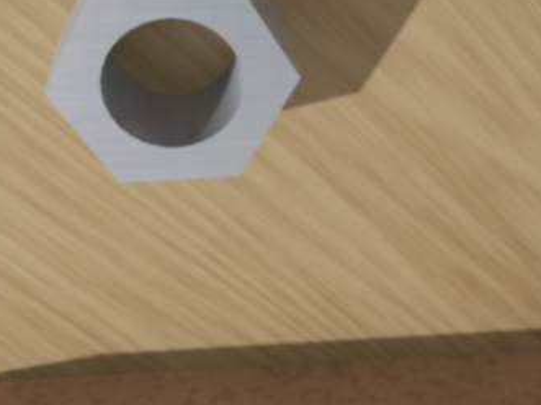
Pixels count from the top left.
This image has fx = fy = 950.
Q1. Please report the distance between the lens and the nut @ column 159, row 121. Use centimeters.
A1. 14.9 cm.

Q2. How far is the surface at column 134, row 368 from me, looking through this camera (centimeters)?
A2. 19.0 cm.

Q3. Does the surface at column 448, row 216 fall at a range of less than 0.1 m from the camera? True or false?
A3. False.

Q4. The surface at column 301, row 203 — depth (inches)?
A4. 6.7 in.

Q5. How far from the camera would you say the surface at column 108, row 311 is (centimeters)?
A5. 18.1 cm.

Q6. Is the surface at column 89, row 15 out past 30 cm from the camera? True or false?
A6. False.

